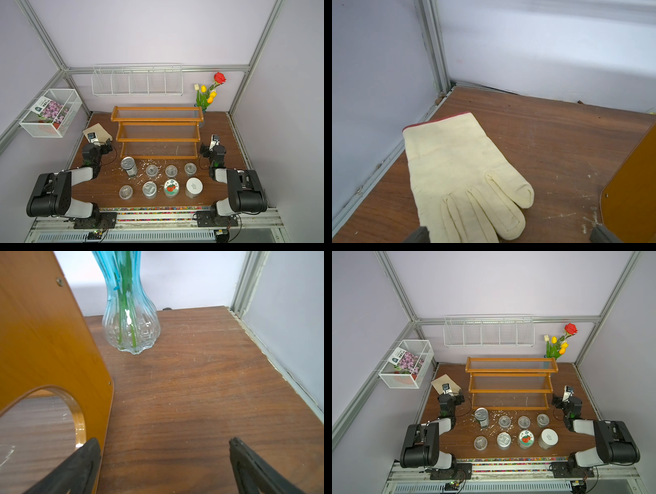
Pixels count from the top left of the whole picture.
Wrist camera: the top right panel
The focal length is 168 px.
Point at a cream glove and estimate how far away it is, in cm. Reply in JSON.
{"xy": [463, 179], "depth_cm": 23.3}
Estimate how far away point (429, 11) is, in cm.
35.3
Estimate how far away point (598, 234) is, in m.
0.09
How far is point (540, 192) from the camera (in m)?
0.24
